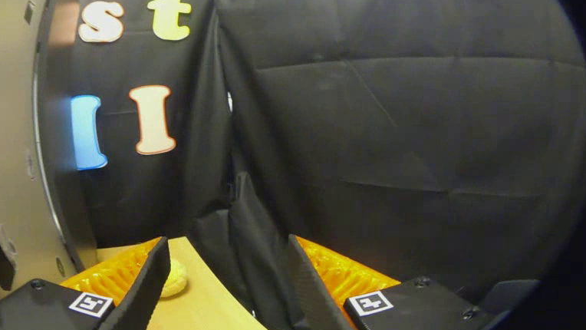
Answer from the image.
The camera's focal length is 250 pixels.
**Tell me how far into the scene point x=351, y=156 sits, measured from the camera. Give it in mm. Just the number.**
633

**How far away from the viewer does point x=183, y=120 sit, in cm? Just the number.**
90.5

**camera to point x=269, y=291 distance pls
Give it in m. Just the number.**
0.953

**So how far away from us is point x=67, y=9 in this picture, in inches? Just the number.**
9.6

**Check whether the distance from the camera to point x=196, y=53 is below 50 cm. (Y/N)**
N

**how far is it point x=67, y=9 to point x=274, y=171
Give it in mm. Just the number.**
797

